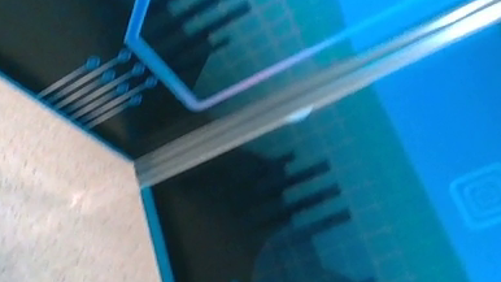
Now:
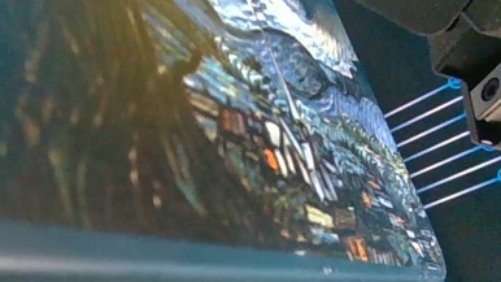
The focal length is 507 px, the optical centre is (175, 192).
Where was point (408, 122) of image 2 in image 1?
out of view
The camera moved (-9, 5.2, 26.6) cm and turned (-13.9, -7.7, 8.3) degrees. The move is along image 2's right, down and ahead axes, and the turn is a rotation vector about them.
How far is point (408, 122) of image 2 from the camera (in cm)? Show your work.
In image 1: out of view, so can't triangulate
Depth by eye ≈ 56.0 cm
